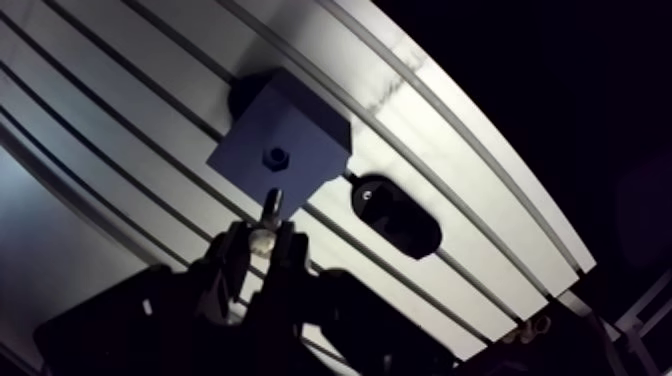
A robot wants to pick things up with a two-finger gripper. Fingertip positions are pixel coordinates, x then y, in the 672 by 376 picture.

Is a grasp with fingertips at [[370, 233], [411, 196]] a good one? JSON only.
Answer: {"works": true}

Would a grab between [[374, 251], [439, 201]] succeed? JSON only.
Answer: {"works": true}

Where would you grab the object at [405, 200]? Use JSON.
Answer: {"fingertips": [[372, 245], [425, 195]]}

